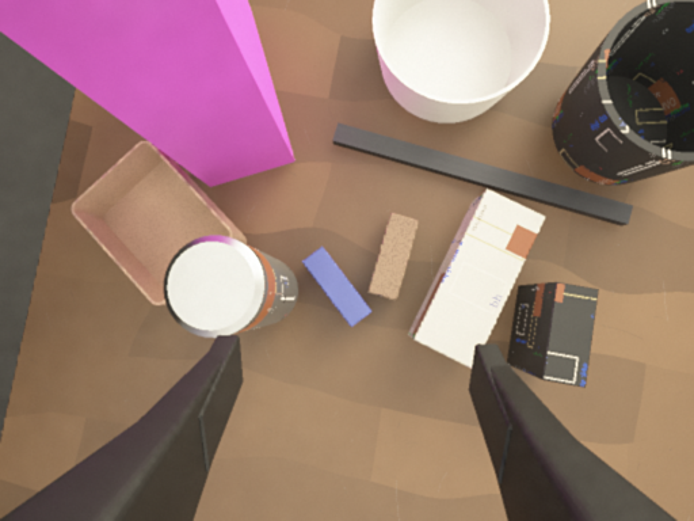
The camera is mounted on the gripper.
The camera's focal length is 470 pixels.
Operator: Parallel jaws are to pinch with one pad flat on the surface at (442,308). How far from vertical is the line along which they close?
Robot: 0 degrees
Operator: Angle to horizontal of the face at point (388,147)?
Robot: 1 degree
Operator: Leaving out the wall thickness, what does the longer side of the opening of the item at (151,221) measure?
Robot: 97 mm
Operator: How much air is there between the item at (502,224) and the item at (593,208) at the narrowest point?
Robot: 15 mm
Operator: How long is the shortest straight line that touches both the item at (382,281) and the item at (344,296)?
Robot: 6 mm
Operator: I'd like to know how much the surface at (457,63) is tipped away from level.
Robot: 0 degrees
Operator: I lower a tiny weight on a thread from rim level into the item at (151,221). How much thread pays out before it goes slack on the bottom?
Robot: 39 mm
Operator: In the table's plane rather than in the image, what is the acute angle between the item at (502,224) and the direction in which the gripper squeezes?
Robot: 65 degrees
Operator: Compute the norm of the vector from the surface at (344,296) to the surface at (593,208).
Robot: 202 mm
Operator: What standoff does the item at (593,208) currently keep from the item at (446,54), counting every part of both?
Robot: 24 mm
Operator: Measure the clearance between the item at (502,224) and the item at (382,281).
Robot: 21 mm
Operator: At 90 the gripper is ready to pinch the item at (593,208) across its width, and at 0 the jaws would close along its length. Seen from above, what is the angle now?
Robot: 15 degrees
